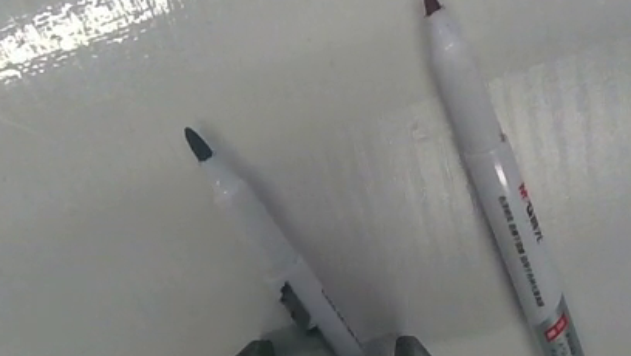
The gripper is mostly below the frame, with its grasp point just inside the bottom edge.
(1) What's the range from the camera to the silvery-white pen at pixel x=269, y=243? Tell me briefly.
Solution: Looks like 5.4 inches.
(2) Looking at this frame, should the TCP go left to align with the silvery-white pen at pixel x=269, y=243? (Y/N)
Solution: Y
